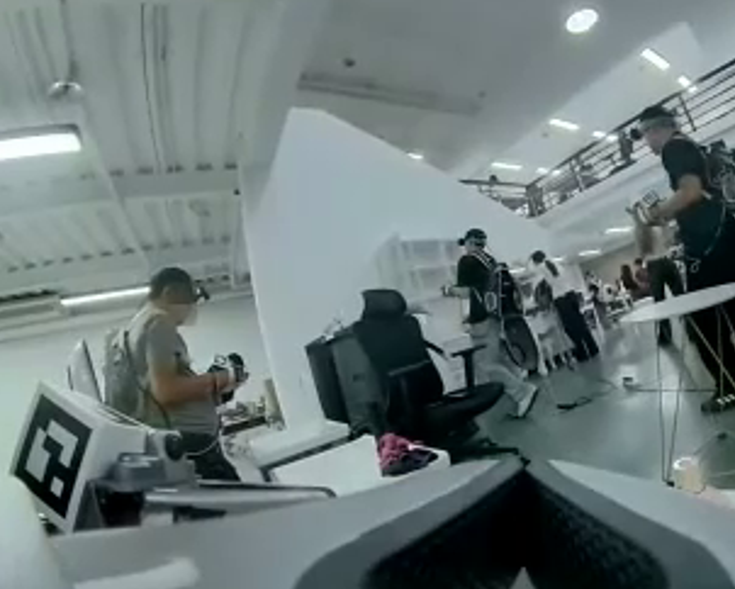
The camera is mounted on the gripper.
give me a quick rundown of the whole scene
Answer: It's a bright indoor workspace with white walls, a grey floor and an upper level with a railing on the right. Several people are standing around, some wearing caps and backpacks and holding devices. Nearer the camera there's a black office chair, white surfaces and a black-and-white square marker on the left.
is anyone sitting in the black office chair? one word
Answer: No
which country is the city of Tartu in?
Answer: Estonia
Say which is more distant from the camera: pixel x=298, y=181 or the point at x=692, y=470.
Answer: Pixel x=298, y=181.
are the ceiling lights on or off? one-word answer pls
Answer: On
